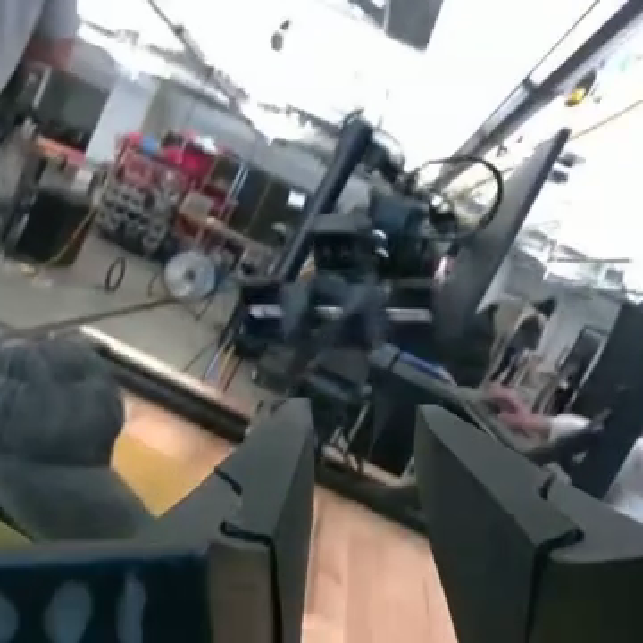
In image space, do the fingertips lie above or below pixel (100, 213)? The fingertips appear below pixel (100, 213) in the photo.
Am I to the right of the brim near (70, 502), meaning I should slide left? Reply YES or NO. YES
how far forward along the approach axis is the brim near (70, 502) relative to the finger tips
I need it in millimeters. Still 230 mm.
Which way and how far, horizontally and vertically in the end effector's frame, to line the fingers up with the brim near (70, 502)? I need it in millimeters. Move 180 mm to the left and 189 mm down.
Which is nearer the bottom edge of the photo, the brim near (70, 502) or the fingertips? The brim near (70, 502) is closer to the bottom edge than the fingertips.
